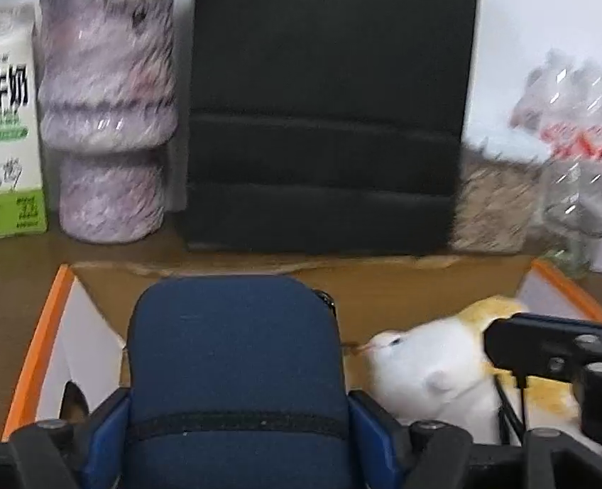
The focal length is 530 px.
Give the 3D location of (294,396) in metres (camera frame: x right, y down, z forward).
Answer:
(-0.001, 0.038, 0.130)

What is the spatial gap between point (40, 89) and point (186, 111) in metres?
0.14

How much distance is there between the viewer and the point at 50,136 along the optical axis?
435 millimetres

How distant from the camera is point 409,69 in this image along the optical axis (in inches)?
17.80

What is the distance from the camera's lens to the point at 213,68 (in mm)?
436

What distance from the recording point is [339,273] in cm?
34.1

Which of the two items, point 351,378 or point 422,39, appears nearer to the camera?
point 351,378

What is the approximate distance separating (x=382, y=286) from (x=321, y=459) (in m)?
0.24

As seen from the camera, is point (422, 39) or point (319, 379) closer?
point (319, 379)

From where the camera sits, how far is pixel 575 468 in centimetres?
8.2

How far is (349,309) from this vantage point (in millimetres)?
354

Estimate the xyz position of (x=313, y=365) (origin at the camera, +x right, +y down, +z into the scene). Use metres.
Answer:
(0.004, 0.032, 0.141)

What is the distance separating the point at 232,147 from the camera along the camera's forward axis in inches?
18.33

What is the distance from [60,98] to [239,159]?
0.17 meters

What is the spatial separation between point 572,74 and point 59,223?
2.019 ft

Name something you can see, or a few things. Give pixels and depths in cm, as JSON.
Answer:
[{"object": "dark blue zip pouch", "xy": [235, 384], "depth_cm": 13.1}, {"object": "milk carton", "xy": [4, 121], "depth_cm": 44.1}, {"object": "black paper bag", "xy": [331, 79], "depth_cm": 45.3}, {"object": "orange cardboard box", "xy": [40, 348], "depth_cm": 22.1}]

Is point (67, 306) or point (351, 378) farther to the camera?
point (351, 378)

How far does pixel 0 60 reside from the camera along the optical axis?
1.368ft
